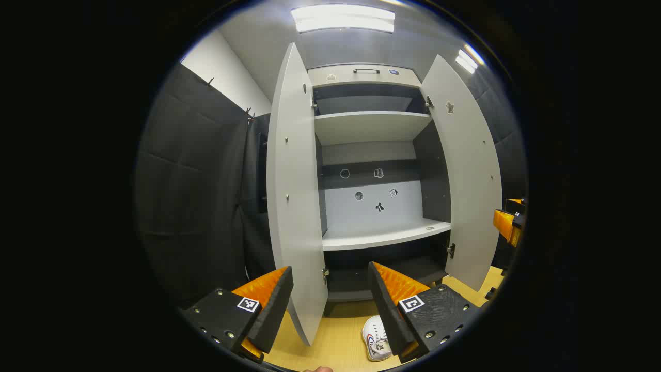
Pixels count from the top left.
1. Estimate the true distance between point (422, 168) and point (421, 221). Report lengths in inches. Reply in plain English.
Going straight from point (422, 168) to point (421, 221) covers 10.2 inches.
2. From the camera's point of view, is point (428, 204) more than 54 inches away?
no
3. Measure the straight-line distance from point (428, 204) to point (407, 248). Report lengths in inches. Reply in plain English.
Measured in 3D, the distance from point (428, 204) to point (407, 248) is 9.2 inches.
